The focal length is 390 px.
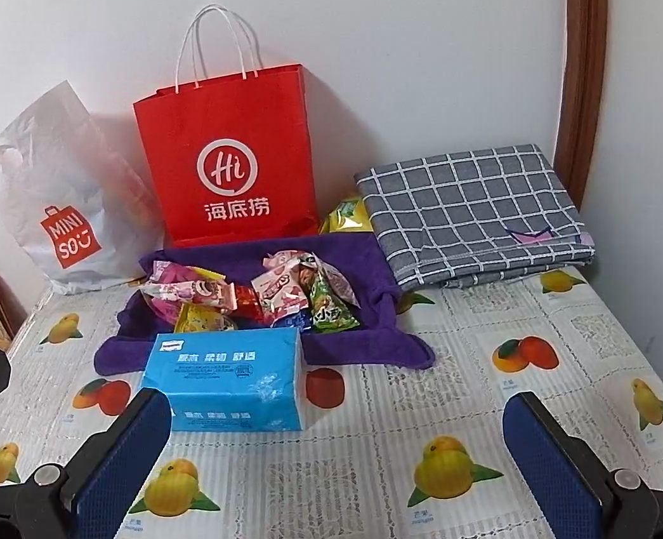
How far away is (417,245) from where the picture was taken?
515 millimetres

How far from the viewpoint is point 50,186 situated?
0.437m

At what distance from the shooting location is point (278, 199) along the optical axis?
537mm

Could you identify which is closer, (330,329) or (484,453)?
(484,453)

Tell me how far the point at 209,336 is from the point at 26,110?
0.387 meters

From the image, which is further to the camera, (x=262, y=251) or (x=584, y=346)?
(x=262, y=251)

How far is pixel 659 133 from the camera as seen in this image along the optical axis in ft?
1.306

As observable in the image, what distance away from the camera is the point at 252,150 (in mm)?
492

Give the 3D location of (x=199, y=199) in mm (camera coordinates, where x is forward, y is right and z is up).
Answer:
(530, -188, 101)

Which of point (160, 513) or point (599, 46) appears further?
point (599, 46)

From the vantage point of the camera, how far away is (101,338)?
18.36 inches

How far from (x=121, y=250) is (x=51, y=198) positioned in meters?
0.138

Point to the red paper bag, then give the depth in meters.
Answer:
[229,166], 0.502 meters

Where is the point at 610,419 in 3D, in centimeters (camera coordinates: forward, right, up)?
(29.7, 28.0, -14.8)

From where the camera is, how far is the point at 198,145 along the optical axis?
1.581 feet

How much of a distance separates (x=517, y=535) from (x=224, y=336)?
0.324m

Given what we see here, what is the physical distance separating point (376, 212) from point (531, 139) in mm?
341

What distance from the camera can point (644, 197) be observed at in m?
0.459
